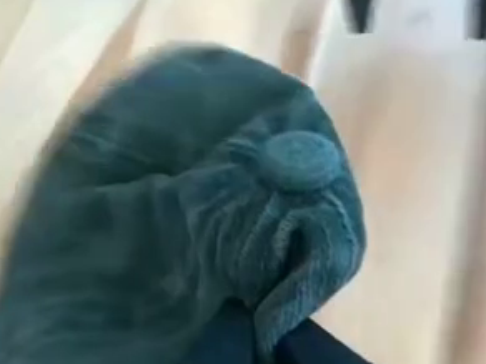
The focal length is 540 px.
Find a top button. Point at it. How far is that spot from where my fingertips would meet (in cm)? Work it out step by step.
Where the fingertips would meet: pixel (265, 321), depth: about 10.9 cm
Top button: pixel (300, 157), depth: about 10.9 cm
Forward = object depth - fingertip depth = 10.9 - 10.9 = 0.0 cm
Right of the fingertips: about 0.7 cm
Down from the fingertips: about -3.3 cm
Straight-line distance = sqrt(forward^2 + right^2 + down^2) = sqrt(0.0^2 + 0.7^2 + (-3.3)^2) = 3.4 cm
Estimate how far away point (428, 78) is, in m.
0.264
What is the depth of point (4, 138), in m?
0.292
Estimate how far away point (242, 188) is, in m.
0.111
